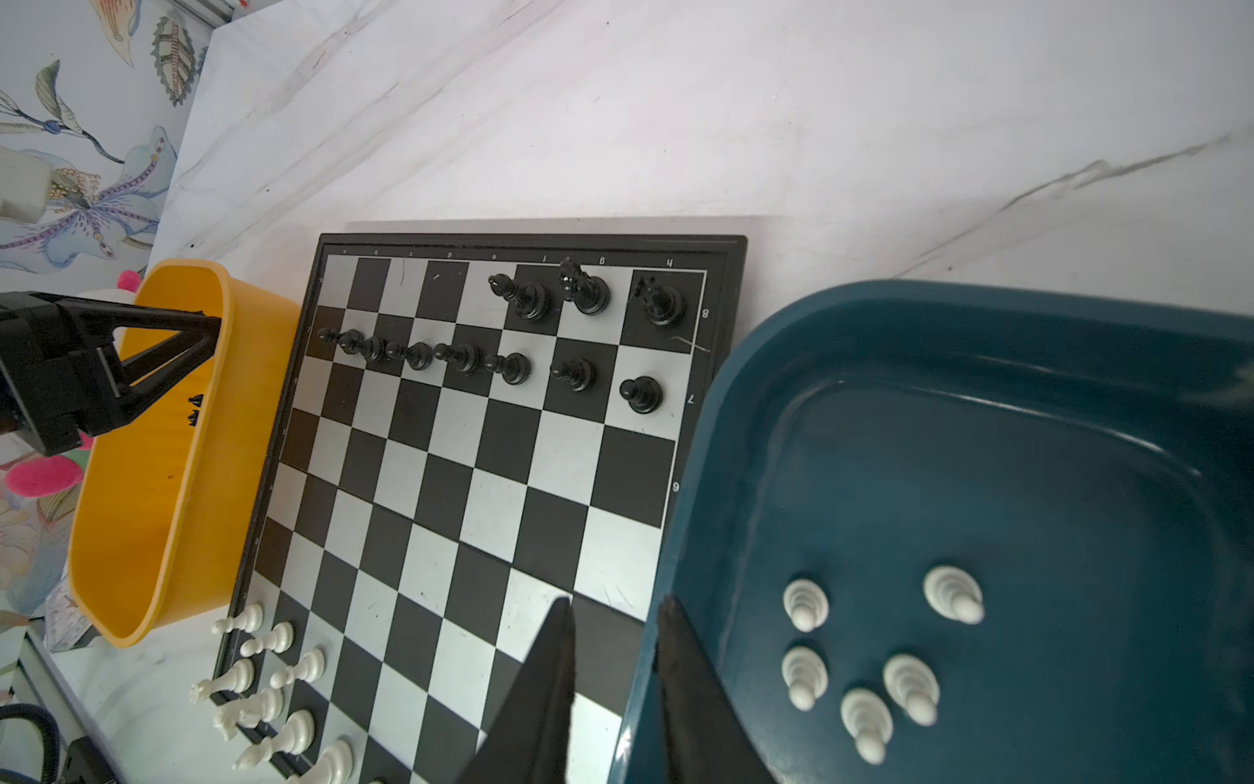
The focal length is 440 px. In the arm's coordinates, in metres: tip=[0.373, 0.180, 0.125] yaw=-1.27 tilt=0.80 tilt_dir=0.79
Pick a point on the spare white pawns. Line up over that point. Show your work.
Spare white pawns: pixel (863, 719)
Spot straight below the gripper: (671, 576)
Error right in the picture: about 0.049 m
Error up in the picture: about -0.050 m
Picture right, in the arm's axes = (cos(yaw), sin(yaw)) = (cos(-1.27), sin(-1.27)) = (0.296, -0.955)
Picture up, in the arm's axes = (-sin(yaw), cos(yaw)) = (0.955, 0.296)
Move = error right * picture right + error up * picture up = 0.049 * (0.296, -0.955) + (-0.050) * (0.955, 0.296) = (-0.033, -0.062) m
Target = tip + move = (0.373, 0.180) + (-0.033, -0.062) = (0.340, 0.118) m
Length of the move = sqrt((-0.033)^2 + (-0.062)^2) = 0.070 m
Lined up before the move (within 0.02 m)? 0.070 >= 0.02, so no
